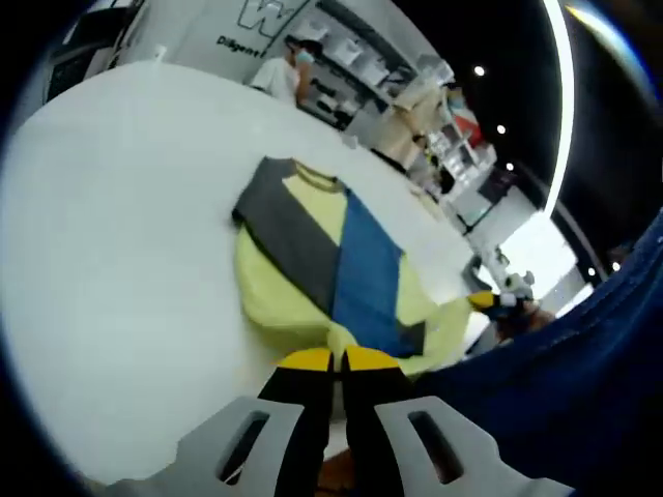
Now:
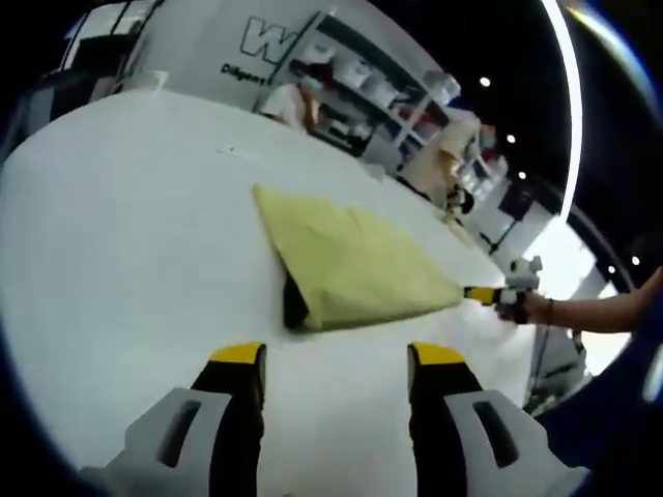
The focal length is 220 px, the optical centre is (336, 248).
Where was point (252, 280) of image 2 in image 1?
[221, 191]
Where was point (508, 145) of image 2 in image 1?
[497, 135]
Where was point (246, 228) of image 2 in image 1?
[222, 164]
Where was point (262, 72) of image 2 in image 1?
[257, 45]
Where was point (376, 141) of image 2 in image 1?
[362, 117]
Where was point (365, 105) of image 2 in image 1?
[354, 81]
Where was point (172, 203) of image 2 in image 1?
[174, 147]
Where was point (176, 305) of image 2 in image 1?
[172, 198]
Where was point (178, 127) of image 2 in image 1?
[177, 96]
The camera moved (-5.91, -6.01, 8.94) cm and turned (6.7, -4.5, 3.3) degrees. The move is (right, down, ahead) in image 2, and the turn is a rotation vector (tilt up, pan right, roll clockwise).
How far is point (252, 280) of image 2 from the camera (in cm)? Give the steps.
Same point in image 1: (221, 191)
Lens distortion: too large to triangulate
Depth by eye ~ 17.2 cm
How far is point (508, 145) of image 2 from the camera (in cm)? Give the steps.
Same point in image 1: (497, 135)
Lens distortion: too large to triangulate
Depth by eye ~ 334.5 cm
